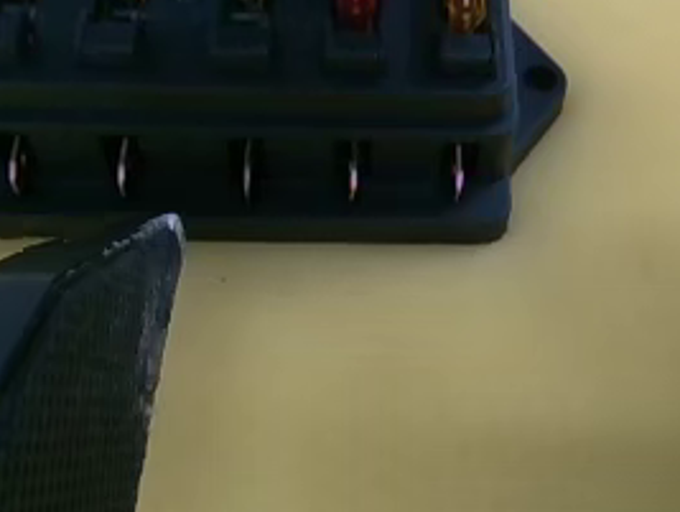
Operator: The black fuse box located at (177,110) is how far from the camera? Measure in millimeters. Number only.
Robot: 130
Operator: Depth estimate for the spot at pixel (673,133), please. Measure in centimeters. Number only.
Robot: 15.2
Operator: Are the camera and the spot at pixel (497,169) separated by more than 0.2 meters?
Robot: nope
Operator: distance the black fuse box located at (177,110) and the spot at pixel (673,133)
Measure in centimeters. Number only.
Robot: 7.6
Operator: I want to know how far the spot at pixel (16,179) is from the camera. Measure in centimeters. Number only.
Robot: 14.1
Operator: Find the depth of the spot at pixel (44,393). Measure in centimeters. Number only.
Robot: 7.2
